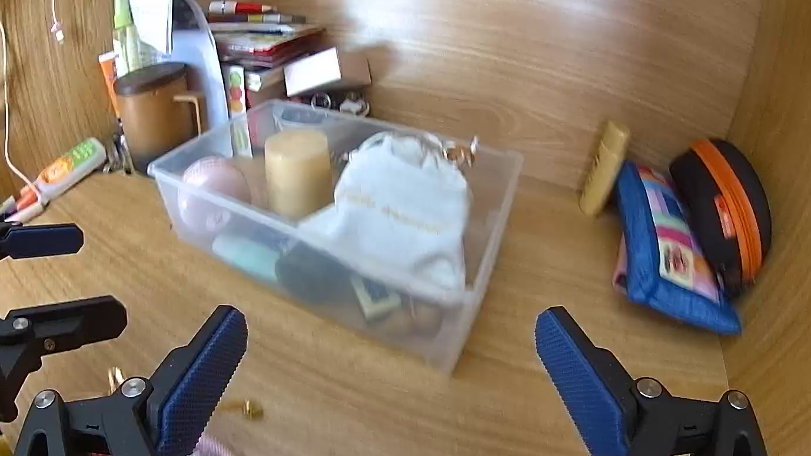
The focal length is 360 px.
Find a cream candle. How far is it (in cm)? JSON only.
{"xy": [297, 173], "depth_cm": 27.5}
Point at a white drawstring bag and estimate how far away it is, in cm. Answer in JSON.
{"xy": [407, 208], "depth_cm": 21.5}
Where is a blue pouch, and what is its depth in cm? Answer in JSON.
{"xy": [665, 249], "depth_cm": 21.6}
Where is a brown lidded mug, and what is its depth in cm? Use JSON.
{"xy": [150, 111], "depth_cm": 31.3}
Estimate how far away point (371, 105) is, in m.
0.432
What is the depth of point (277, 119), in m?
0.364
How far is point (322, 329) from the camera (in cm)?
22.9
